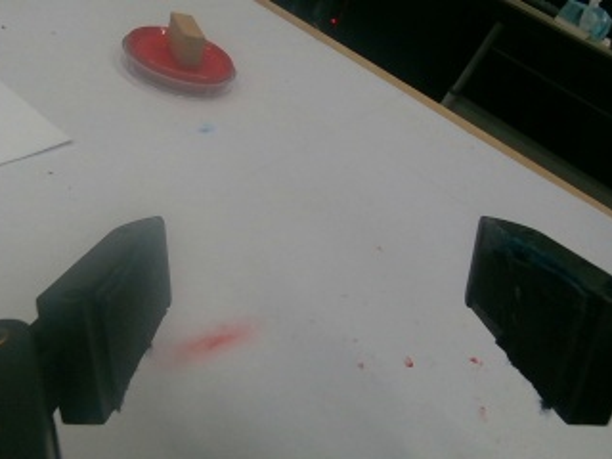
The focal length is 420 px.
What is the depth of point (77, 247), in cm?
16.9
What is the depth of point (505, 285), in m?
0.08
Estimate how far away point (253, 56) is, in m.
0.38
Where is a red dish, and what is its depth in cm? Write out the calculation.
Position in the image: (157, 58)
Edge pixels: (122, 42), (231, 78)
Size in the image = √((231 - 122)² + (78 - 42)²) = 115 px
Actual size ≈ 7.7 cm
Distance from the camera = focal length × actual size / size in the image = 420 × 7.7 / 115 = 28.1 cm
